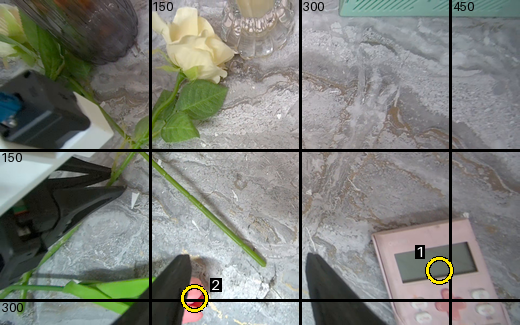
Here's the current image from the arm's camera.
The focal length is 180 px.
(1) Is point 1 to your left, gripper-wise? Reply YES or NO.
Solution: NO.
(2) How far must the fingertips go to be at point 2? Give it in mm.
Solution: Approx. 112 millimeters.
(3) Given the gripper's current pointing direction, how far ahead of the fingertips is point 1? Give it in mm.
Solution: Approx. 39 millimeters.
